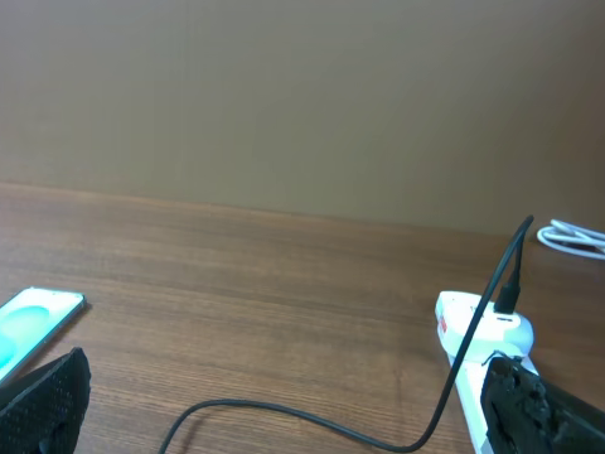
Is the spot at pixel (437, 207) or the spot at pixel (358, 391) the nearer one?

The spot at pixel (358, 391)

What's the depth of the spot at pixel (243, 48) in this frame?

54.4 cm

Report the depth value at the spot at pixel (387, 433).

30.0 cm

